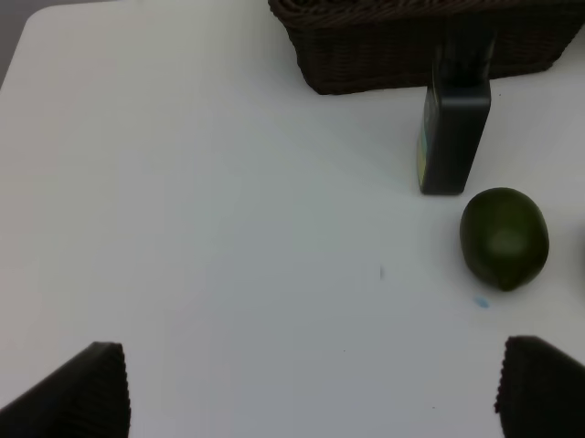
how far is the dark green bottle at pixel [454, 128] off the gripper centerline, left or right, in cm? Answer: right by 10.6
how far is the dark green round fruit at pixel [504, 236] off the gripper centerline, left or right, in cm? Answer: right by 13.5
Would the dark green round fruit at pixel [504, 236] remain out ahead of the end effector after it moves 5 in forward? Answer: yep
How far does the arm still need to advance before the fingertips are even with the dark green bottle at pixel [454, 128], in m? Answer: 0.274
